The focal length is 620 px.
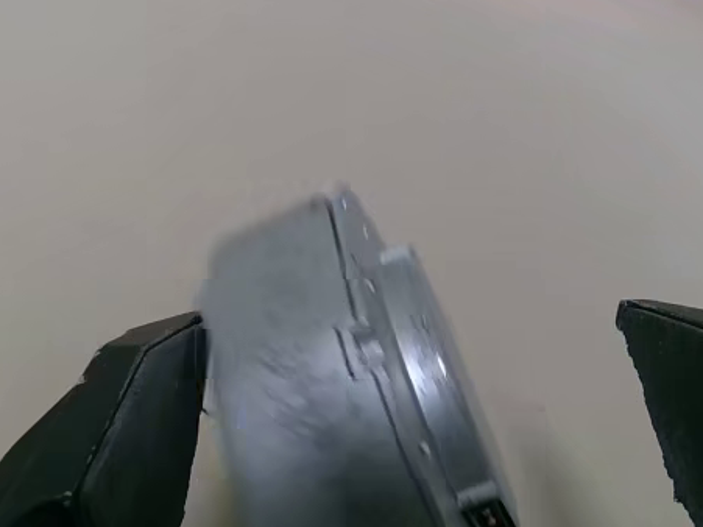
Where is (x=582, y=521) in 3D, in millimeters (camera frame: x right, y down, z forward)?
(55, 62, 147)

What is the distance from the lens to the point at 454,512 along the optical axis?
3.19 inches

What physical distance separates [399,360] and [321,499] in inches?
0.86

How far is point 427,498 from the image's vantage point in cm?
8.0

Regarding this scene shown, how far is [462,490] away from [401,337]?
0.88 inches

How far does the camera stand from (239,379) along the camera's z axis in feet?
0.317

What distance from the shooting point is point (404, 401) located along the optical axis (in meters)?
0.085

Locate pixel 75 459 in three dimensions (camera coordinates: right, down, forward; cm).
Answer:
(-2.9, 2.0, 6.3)

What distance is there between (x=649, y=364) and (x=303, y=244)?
5.9 centimetres

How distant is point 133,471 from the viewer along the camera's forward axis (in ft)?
0.232

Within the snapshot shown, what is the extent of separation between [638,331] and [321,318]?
0.052m

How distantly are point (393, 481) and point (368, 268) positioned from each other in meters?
0.033

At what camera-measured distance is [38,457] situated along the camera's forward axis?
64 millimetres

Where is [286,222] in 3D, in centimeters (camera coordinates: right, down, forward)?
(-1.2, -0.7, 10.9)

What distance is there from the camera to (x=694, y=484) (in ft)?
0.273

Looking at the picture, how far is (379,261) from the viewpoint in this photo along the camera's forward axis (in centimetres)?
10.0

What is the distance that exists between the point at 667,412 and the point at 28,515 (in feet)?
0.278

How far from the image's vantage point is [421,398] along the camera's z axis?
0.086 metres
